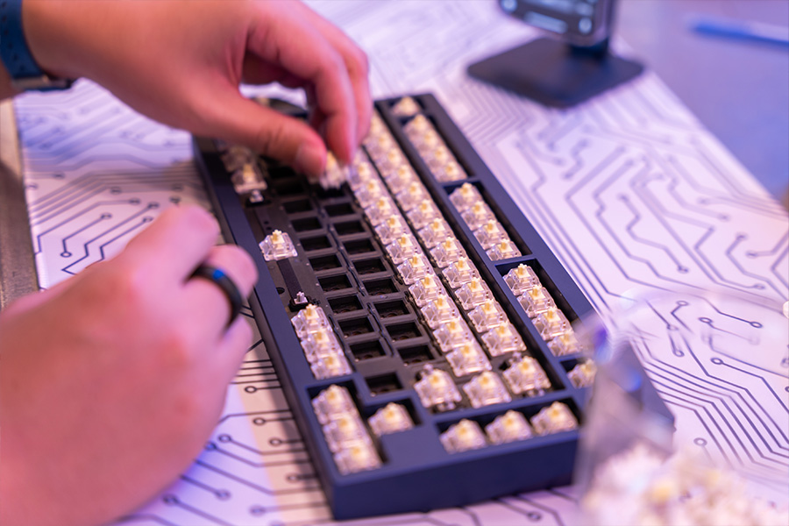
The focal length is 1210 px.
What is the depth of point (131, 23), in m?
0.66
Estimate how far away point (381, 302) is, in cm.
59.2
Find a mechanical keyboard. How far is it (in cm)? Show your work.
Position in the image: (411, 316)
Edges: (215, 140), (516, 491)
Span in the image = √((516 - 215)² + (491 - 140)²) = 462 px
Physical span ≈ 22.2 cm
Depth = focal length · physical span / span in the image = 1210 · 22.2 / 462 = 58.1 cm
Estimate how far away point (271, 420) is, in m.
0.56
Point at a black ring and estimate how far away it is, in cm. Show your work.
Position in the image: (223, 286)
Edges: (204, 265), (240, 311)
Span in the image = √((240 - 204)² + (311 - 265)²) = 58 px
Physical span ≈ 2.5 cm
Depth = focal length · physical span / span in the image = 1210 · 2.5 / 58 = 52.2 cm
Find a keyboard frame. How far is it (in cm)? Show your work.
Position in the image: (418, 444)
Edges: (208, 139), (499, 494)
Span in the image = √((499 - 208)² + (494 - 139)²) = 459 px
Physical span ≈ 20.3 cm
Depth = focal length · physical span / span in the image = 1210 · 20.3 / 459 = 53.5 cm
